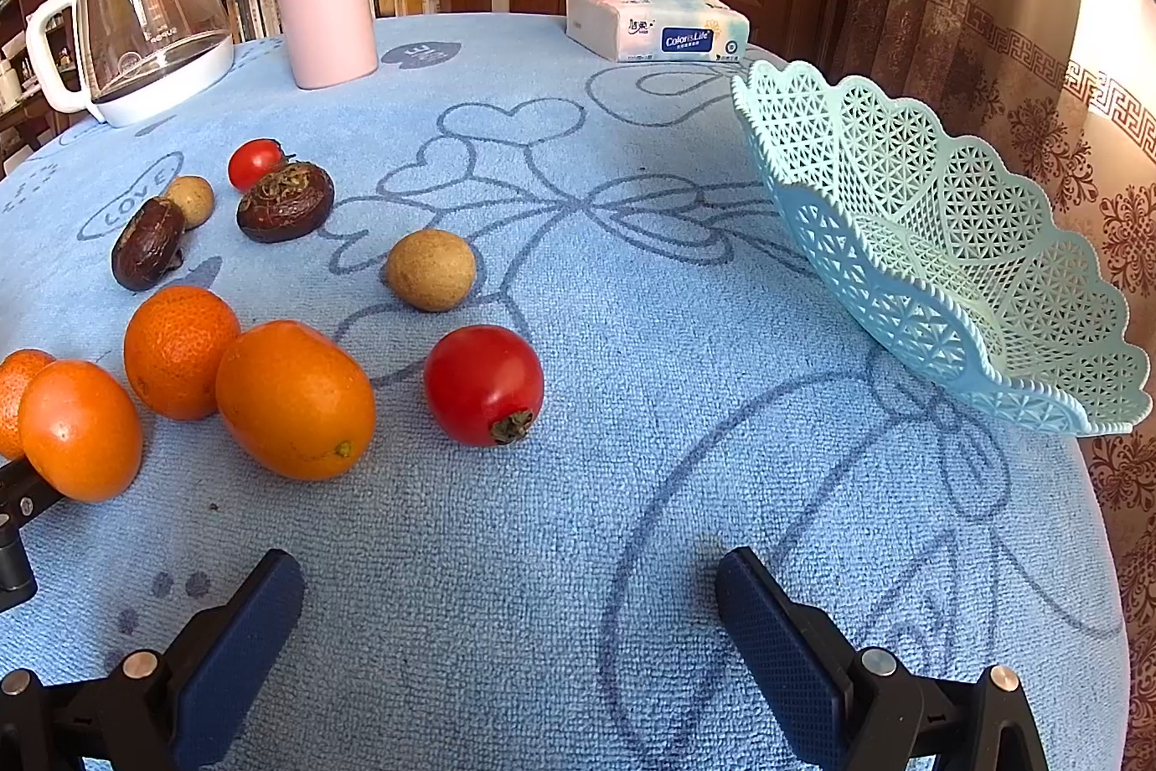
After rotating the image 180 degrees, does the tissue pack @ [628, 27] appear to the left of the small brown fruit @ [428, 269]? yes
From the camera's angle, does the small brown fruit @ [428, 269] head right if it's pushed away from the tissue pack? no
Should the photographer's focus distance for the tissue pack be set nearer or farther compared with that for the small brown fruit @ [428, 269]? farther
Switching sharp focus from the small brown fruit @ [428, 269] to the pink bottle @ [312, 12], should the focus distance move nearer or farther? farther
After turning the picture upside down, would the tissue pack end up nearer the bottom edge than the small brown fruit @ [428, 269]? yes
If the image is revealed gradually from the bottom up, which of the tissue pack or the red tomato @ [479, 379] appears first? the red tomato
